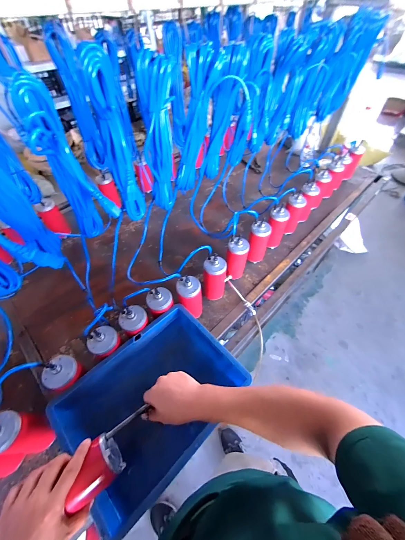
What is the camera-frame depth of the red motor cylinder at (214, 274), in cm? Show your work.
Edges: (214, 254), (214, 300)
Real span parallel to the image plane ≈ 16.4 cm
Span in pixels = 300 - 254 = 46 px
Focal length ≈ 220 px
Distance = focal length × real span / span in pixels = 220 × 16.4 / 46 = 78.4 cm
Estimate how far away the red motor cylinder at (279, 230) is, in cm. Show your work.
Edges: (282, 206), (271, 248)
Real span parallel to the image plane ≈ 18.7 cm
Span in pixels = √((282 - 271)² + (248 - 206)²) = 43 px
Distance = focal length × real span / span in pixels = 220 × 18.7 / 43 = 95.7 cm
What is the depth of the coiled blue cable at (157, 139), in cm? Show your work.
Edges: (153, 51), (155, 201)
Real span parallel to the image plane ≈ 39.1 cm
Span in pixels = √((155 - 153)² + (201 - 51)²) = 150 px
Distance = focal length × real span / span in pixels = 220 × 39.1 / 150 = 57.3 cm
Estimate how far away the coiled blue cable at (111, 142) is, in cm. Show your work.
Edges: (87, 41), (137, 221)
Real span parallel to the image plane ≈ 42.3 cm
Span in pixels = √((137 - 87)² + (221 - 41)²) = 187 px
Distance = focal length × real span / span in pixels = 220 × 42.3 / 187 = 49.8 cm
